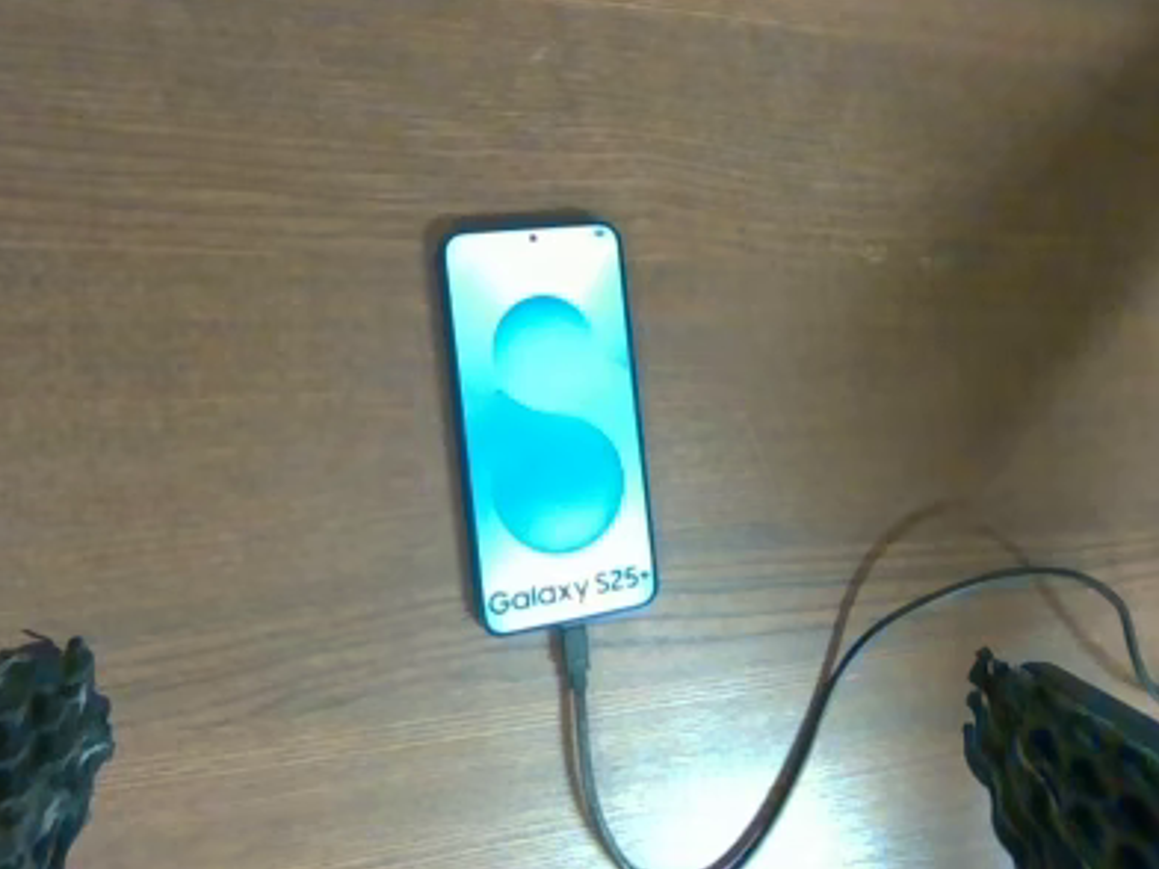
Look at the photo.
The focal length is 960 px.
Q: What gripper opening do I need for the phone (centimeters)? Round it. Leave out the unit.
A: 7
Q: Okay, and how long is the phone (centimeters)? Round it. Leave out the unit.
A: 16
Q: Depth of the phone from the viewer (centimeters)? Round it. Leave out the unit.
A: 38
